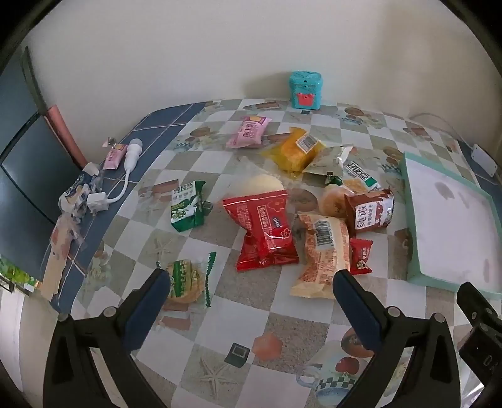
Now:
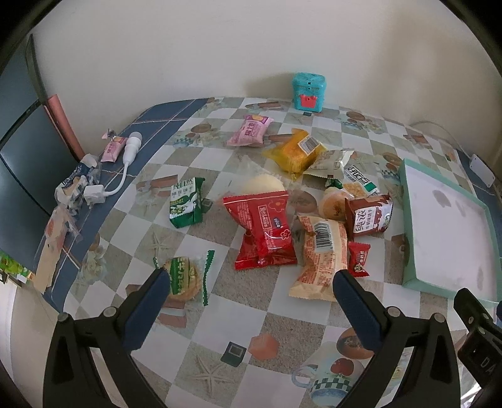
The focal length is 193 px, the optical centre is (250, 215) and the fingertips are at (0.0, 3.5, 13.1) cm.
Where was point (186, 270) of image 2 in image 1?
[188, 272]
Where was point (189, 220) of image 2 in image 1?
[191, 223]
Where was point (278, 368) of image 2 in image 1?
[281, 368]
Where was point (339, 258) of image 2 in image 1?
[340, 255]
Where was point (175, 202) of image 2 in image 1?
[176, 206]
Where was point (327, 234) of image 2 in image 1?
[327, 232]
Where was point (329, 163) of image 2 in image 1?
[328, 160]
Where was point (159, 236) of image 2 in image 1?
[162, 240]
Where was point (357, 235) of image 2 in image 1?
[359, 232]
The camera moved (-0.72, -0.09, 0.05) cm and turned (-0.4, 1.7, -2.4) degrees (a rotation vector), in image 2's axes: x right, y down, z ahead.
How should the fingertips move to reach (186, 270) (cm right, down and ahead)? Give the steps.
In image 1: (188, 272)
Lens distortion: small
Without the rotation = (188, 272) rotated by (0.4, -1.7, 2.4) degrees = (179, 268)
Parallax in x = 179 − 186 = -7 px, too small to triangulate
Estimated depth ≈ 19.9 cm
Right of the camera ≈ -7.1 cm
Down from the camera ≈ 6.0 cm
From the fingertips = (right, down, depth) − fingertips = (-7.1, 6.0, 19.9) − (0.0, 3.5, 13.1) = (-7.1, 2.5, 6.8) cm
Between the fingers? no
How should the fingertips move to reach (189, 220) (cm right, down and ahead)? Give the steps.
In image 1: (191, 223)
Lens distortion: small
Without the rotation = (191, 223) rotated by (0.4, -1.7, 2.4) degrees = (184, 219)
Parallax in x = 184 − 189 = -5 px, too small to triangulate
Estimated depth ≈ 25.3 cm
Right of the camera ≈ -8.2 cm
Down from the camera ≈ 0.6 cm
From the fingertips = (right, down, depth) − fingertips = (-8.2, 0.6, 25.3) − (0.0, 3.5, 13.1) = (-8.2, -2.9, 12.2) cm
Between the fingers? no
